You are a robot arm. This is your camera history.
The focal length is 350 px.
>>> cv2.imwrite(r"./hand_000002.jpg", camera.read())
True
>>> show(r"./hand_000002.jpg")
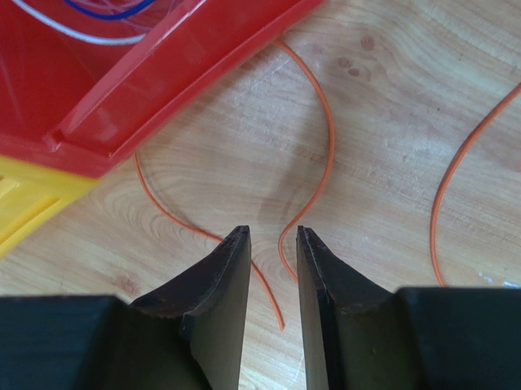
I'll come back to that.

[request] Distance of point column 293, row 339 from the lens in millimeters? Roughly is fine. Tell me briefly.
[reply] About 194 millimeters.
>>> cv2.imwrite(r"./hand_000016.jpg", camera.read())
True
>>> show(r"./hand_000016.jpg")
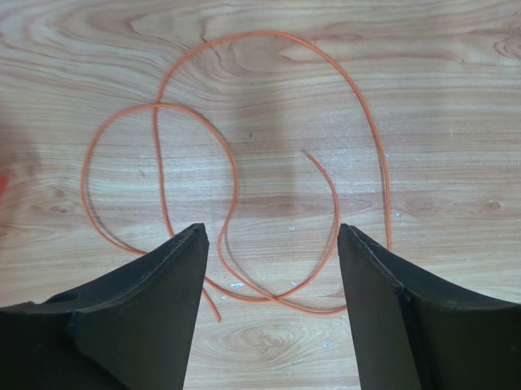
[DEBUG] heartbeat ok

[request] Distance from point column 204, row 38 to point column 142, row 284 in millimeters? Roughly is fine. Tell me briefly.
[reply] Roughly 156 millimeters in a straight line.
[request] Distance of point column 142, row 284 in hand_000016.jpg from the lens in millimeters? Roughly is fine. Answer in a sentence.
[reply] I'd say 86 millimeters.
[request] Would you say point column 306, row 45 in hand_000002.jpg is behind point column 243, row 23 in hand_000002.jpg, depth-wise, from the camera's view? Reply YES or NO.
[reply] YES.
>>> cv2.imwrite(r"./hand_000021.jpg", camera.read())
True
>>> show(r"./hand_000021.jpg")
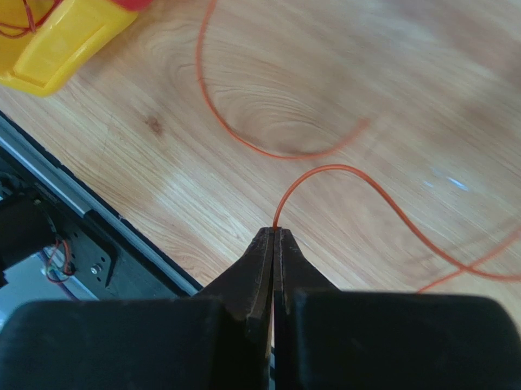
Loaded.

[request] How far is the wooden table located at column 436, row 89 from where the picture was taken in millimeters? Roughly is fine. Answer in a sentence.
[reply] The depth is 153 millimeters.
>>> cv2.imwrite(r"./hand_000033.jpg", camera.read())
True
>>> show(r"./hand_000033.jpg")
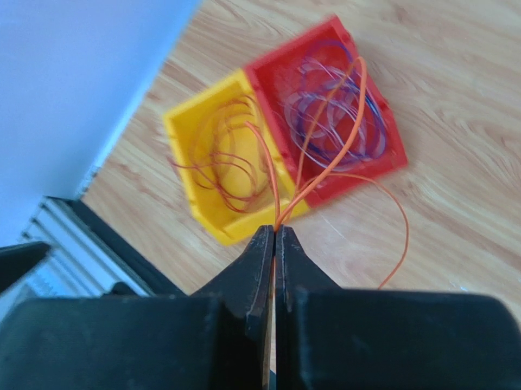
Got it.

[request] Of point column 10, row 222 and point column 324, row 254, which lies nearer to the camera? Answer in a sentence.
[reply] Point column 324, row 254 is the nearer one.
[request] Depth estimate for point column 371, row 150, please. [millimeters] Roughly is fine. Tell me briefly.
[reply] Somewhere near 387 millimeters.
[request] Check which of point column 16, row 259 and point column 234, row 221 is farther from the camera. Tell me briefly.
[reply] point column 234, row 221
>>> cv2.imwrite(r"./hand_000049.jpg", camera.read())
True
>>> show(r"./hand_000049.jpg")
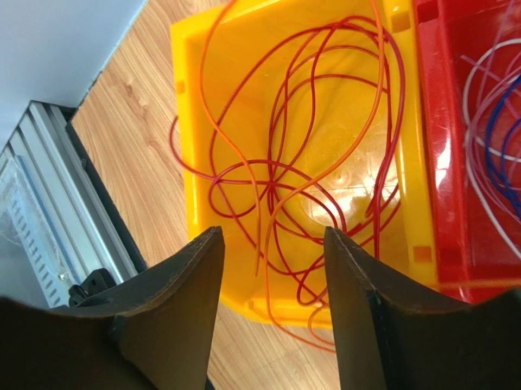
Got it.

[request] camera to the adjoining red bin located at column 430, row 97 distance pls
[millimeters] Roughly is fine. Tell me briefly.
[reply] Somewhere near 124 millimeters.
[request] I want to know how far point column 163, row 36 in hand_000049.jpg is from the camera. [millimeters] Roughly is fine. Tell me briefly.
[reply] 299 millimeters or so.
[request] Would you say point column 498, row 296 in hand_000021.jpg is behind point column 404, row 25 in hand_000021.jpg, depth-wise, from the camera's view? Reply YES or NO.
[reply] YES.
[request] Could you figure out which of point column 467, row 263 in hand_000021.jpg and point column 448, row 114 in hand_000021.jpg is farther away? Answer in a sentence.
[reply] The more distant is point column 467, row 263 in hand_000021.jpg.
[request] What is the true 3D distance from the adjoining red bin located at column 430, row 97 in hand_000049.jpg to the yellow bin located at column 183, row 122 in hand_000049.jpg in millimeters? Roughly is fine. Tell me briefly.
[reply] 120 millimeters
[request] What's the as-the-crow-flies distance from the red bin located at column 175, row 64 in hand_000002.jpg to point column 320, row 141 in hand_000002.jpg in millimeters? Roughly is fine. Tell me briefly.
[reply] Best guess: 67 millimeters.
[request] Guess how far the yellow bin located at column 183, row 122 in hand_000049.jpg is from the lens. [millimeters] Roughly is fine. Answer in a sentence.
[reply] Its depth is about 187 millimeters.
